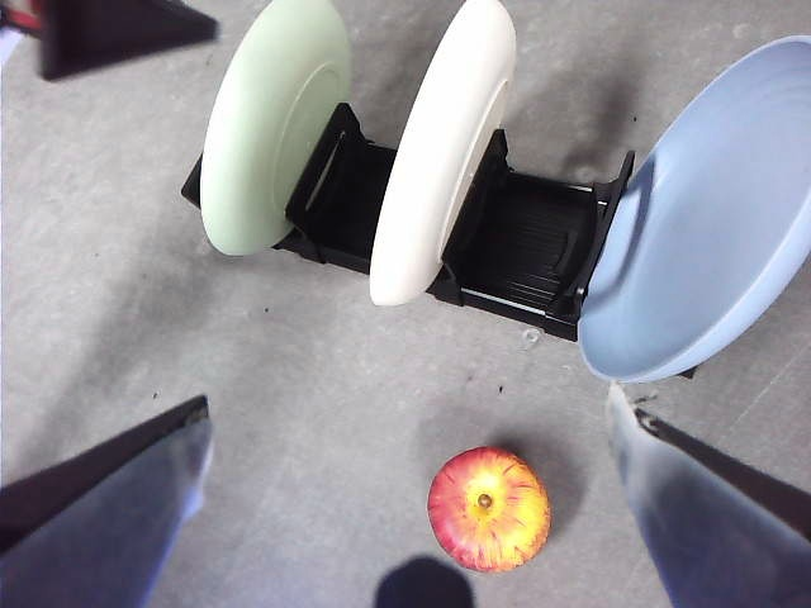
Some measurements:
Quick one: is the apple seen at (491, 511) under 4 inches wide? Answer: Yes
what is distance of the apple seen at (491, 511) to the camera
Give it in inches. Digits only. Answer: 12.8
